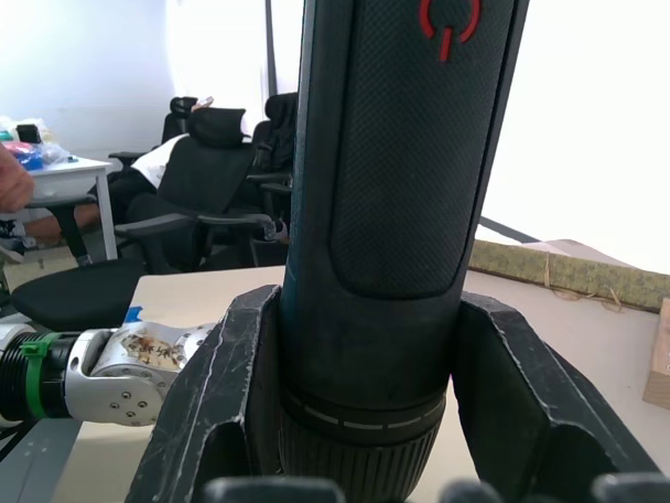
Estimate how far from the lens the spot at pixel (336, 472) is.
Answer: 3.4in
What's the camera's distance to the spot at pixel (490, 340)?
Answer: 2.9in
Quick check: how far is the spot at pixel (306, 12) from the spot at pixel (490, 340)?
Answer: 2.4in
